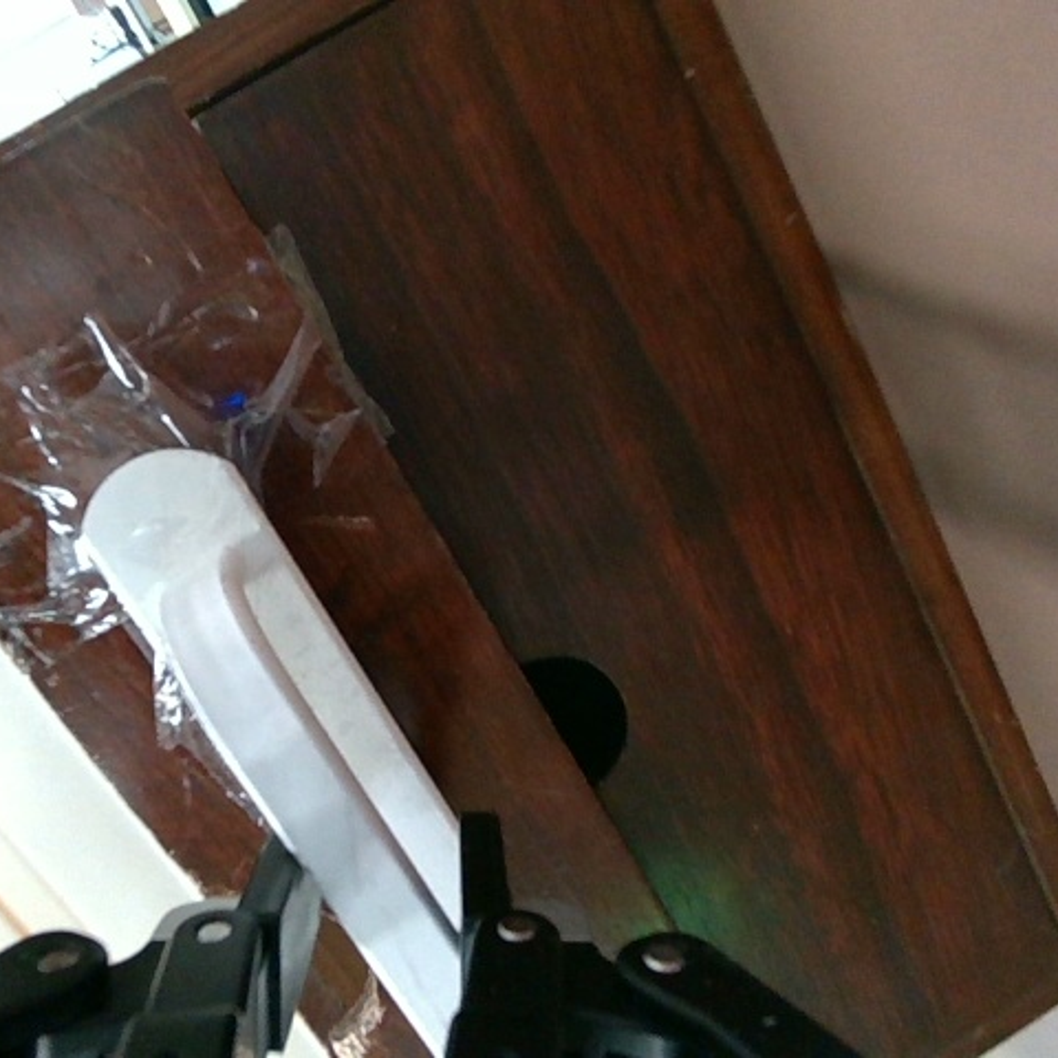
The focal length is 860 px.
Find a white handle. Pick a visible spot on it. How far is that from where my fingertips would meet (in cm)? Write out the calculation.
Where the fingertips would meet: pixel (376, 814), depth: about 16.3 cm
White handle: pixel (186, 549), depth: about 13.6 cm
Forward = object depth - fingertip depth = 13.6 - 16.3 = -2.7 cm
Right of the fingertips: about -2.8 cm
Down from the fingertips: about -5.1 cm
Total distance = sqrt(forward^2 + right^2 + down^2) = sqrt((-2.7)^2 + (-2.8)^2 + (-5.1)^2) = 6.4 cm
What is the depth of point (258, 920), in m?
0.117
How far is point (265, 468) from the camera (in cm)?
15.7
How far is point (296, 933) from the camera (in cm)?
13.8
